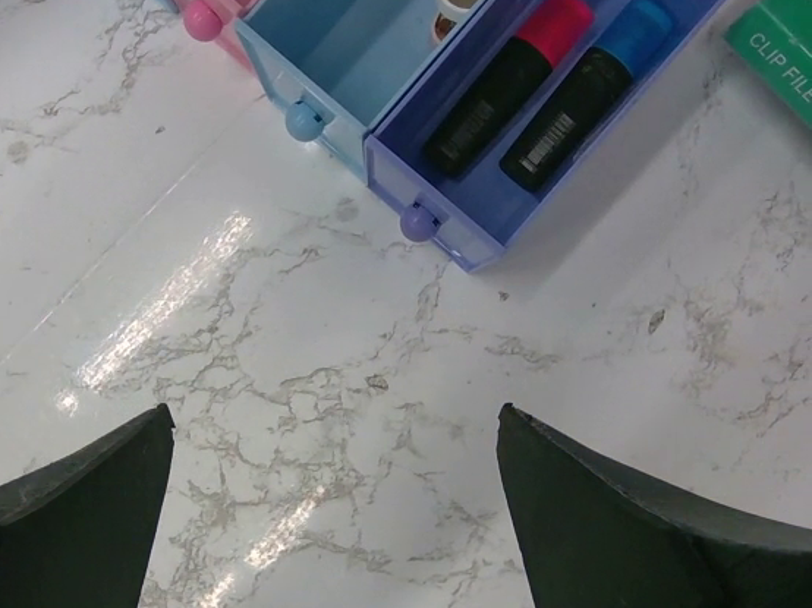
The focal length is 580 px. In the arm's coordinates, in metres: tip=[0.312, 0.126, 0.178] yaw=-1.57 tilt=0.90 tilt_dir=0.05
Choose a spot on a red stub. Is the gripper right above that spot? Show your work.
Red stub: at (563, 21)
Going straight down, the gripper lands at: (355, 394)
Offset right in the image ≈ 0.107 m
Offset up in the image ≈ 0.186 m
Image right, in the arm's axes = (cos(yaw), sin(yaw)) = (cos(-1.57), sin(-1.57)) = (0.001, -1.000)
Image up, in the arm's axes = (-sin(yaw), cos(yaw)) = (1.000, 0.001)
Move = offset right × image right + offset up × image up = 0.107 × (0.001, -1.000) + 0.186 × (1.000, 0.001) = (0.186, -0.107) m
New position = tip + move = (0.312, 0.126) + (0.186, -0.107) = (0.498, 0.019) m
Length of the move = √(0.186² + (-0.107)²) = 0.215 m
Lined up (within 0.02 m)? 0.215 ≥ 0.02, so no
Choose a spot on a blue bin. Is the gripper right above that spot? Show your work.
Blue bin: at (337, 57)
Going straight down, the gripper lands at: (355, 394)
Offset right in the image ≈ -0.007 m
Offset up in the image ≈ 0.182 m
Image right, in the arm's axes = (cos(yaw), sin(yaw)) = (cos(-1.57), sin(-1.57)) = (0.001, -1.000)
Image up, in the arm's axes = (-sin(yaw), cos(yaw)) = (1.000, 0.001)
Move = offset right × image right + offset up × image up = -0.007 × (0.001, -1.000) + 0.182 × (1.000, 0.001) = (0.182, 0.007) m
New position = tip + move = (0.312, 0.126) + (0.182, 0.007) = (0.494, 0.133) m
Length of the move = √(0.182² + 0.007²) = 0.182 m
Lined up (within 0.02 m)? 0.182 ≥ 0.02, so no
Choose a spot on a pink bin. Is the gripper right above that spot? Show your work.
Pink bin: at (211, 13)
Going straight down, the gripper lands at: (355, 394)
Offset right in the image ≈ -0.066 m
Offset up in the image ≈ 0.185 m
Image right, in the arm's axes = (cos(yaw), sin(yaw)) = (cos(-1.57), sin(-1.57)) = (0.001, -1.000)
Image up, in the arm's axes = (-sin(yaw), cos(yaw)) = (1.000, 0.001)
Move = offset right × image right + offset up × image up = -0.066 × (0.001, -1.000) + 0.185 × (1.000, 0.001) = (0.185, 0.066) m
New position = tip + move = (0.312, 0.126) + (0.185, 0.066) = (0.497, 0.192) m
Length of the move = √(0.185² + 0.066²) = 0.196 m
Lined up (within 0.02 m)? 0.196 ≥ 0.02, so no
